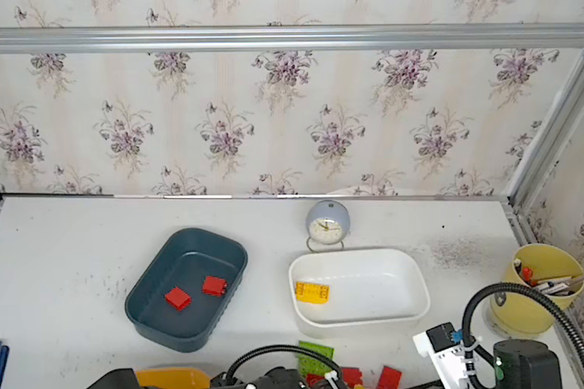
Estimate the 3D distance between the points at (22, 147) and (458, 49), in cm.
90.1
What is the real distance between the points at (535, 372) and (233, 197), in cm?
79.8
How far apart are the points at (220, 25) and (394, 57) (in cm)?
33.7
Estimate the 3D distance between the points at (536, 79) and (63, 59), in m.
0.91
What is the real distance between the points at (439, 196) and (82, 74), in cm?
82.3
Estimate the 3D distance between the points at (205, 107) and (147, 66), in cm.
14.1
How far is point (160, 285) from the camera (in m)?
1.06
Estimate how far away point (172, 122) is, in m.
1.17
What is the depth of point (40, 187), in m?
1.25
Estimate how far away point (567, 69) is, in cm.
106.4
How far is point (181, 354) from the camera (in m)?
0.98
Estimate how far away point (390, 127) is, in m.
1.18
